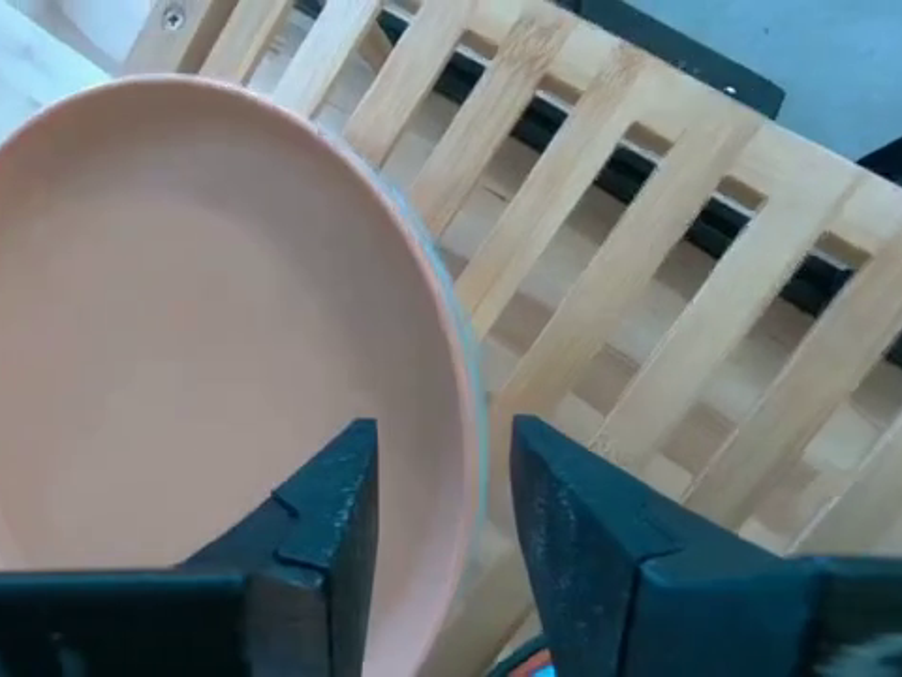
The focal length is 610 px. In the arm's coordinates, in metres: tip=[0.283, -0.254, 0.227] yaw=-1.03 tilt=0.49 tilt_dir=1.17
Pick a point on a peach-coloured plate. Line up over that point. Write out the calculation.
Peach-coloured plate: pixel (183, 303)
Going straight down, the gripper lands at: (472, 428)
Gap right in the image ≈ -0.090 m
Gap up in the image ≈ 0.032 m
Image right, in the arm's axes = (cos(yaw), sin(yaw)) = (cos(-1.03), sin(-1.03)) = (0.515, -0.857)
Image up, in the arm's axes = (-sin(yaw), cos(yaw)) = (0.857, 0.515)
Move = gap right · image right + gap up · image up = -0.090 · (0.515, -0.857) + 0.032 · (0.857, 0.515) = (-0.019, 0.094) m
New position = tip + move = (0.283, -0.254) + (-0.019, 0.094) = (0.264, -0.160) m
Distance to move = √((-0.019)² + 0.094²) = 0.096 m
Lined up to begin with (within 0.02 m)? 0.096 ≥ 0.02, so no
